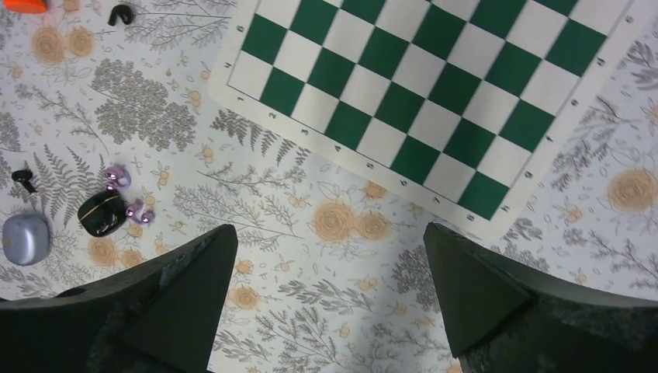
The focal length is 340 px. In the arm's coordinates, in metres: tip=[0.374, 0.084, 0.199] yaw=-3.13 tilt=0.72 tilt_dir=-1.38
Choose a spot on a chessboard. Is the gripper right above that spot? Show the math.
Chessboard: at (419, 94)
Spot straight below the gripper: (362, 175)
Error right in the image ≈ 0.053 m
Error up in the image ≈ 0.078 m
Image right, in the arm's axes = (cos(yaw), sin(yaw)) = (cos(-3.13), sin(-3.13)) = (-1.000, -0.012)
Image up, in the arm's axes = (-sin(yaw), cos(yaw)) = (0.012, -1.000)
Move = error right × image right + error up × image up = 0.053 × (-1.000, -0.012) + 0.078 × (0.012, -1.000) = (-0.052, -0.079) m
New position = tip + move = (0.374, 0.084) + (-0.052, -0.079) = (0.322, 0.005) m
Distance to move = √((-0.052)² + (-0.079)²) = 0.095 m
Lined up (within 0.02 m)? 0.095 ≥ 0.02, so no
